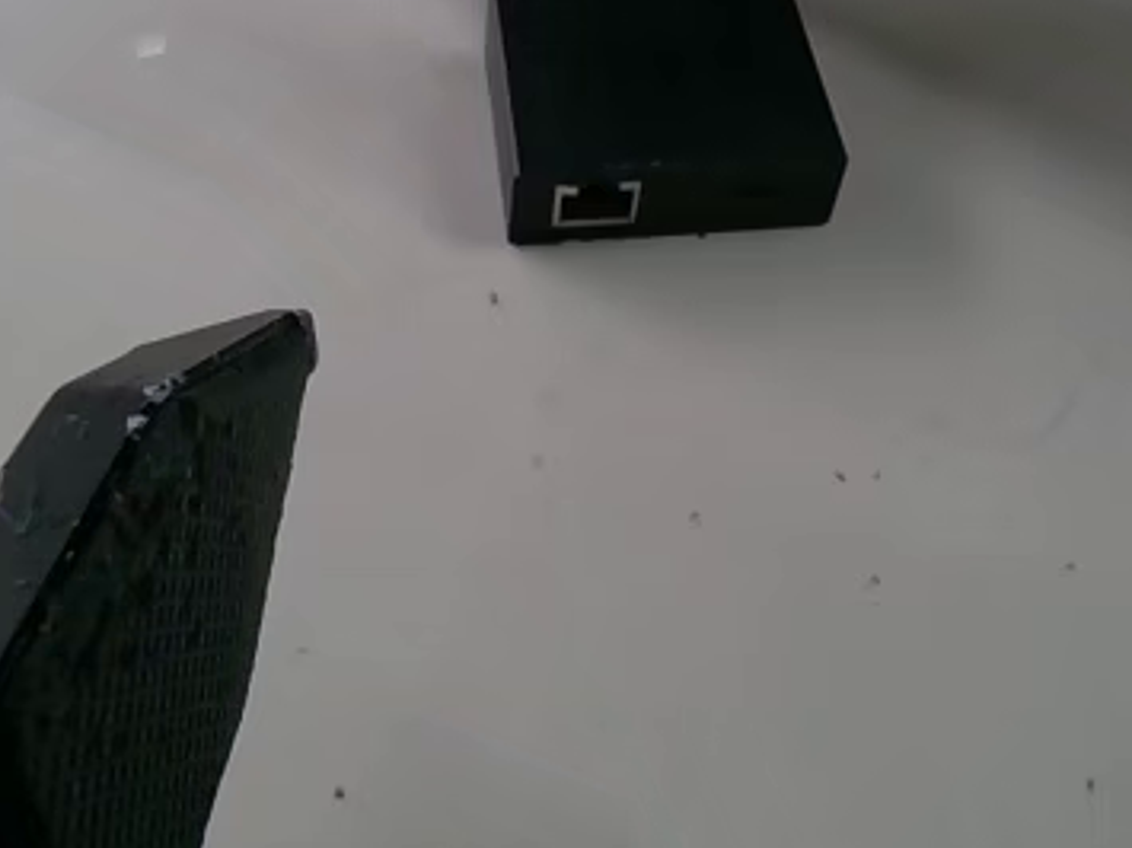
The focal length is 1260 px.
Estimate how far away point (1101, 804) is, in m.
0.146
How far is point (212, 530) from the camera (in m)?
0.079
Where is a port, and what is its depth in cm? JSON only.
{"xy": [578, 202], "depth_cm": 19.7}
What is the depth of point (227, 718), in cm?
8.1
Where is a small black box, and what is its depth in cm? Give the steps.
Pixel: (658, 113)
Edge pixels: (494, 116), (822, 95)
Apparent size = √((822 - 494)² + (116 - 95)²) = 329 px
Real size ≈ 5.3 cm
Depth = focal length · real size / apparent size = 1260 · 5.3 / 329 = 20.3 cm
